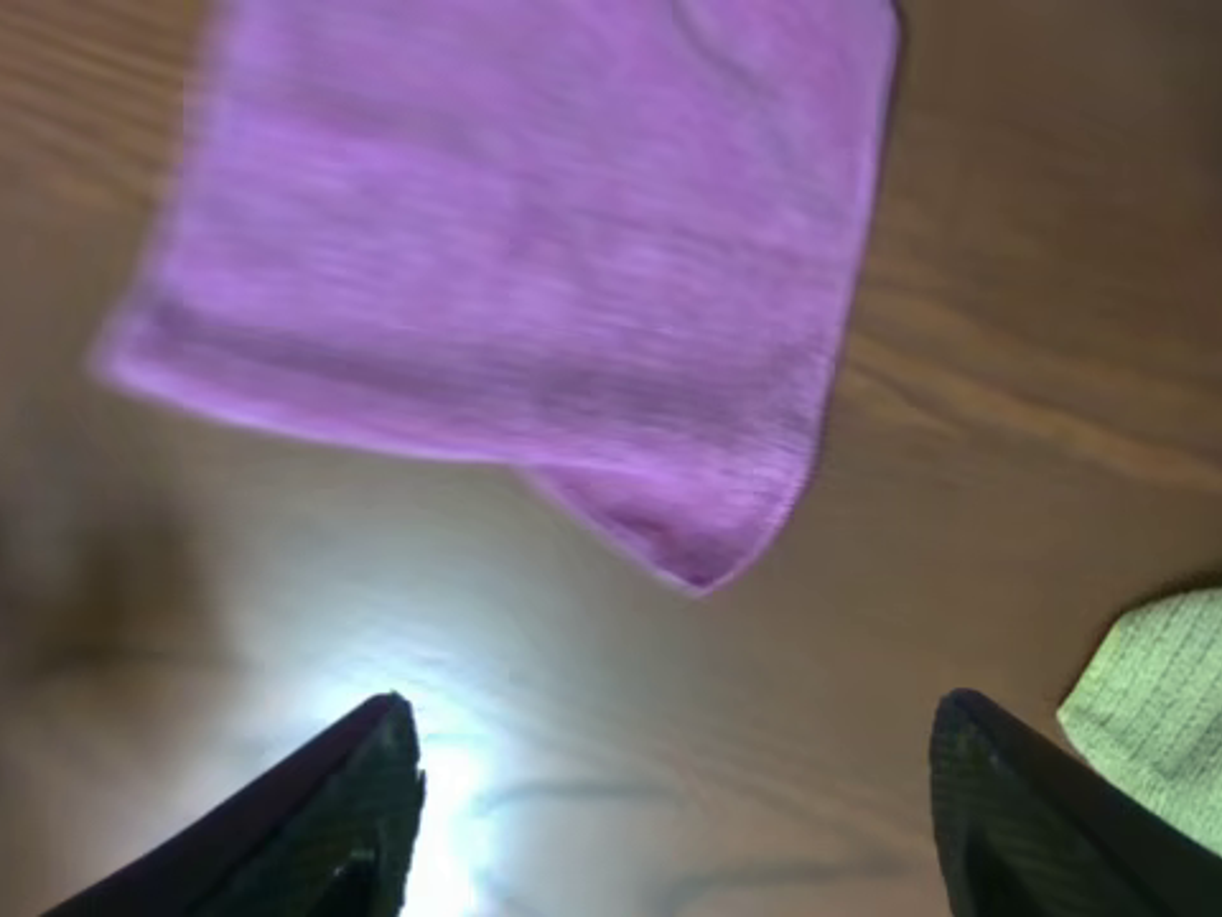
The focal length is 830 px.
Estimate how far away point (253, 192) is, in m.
0.365
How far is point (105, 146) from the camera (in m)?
0.370
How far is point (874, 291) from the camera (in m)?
0.352
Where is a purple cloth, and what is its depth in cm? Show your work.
Position in the image: (505, 255)
Opposite edges: (204, 89), (843, 314)
Span in the image = sqrt((843 - 204)^2 + (314 - 89)^2) = 677 px
True span ≈ 30.1 cm
Depth = focal length * true span / span in the image = 830 * 30.1 / 677 = 36.9 cm
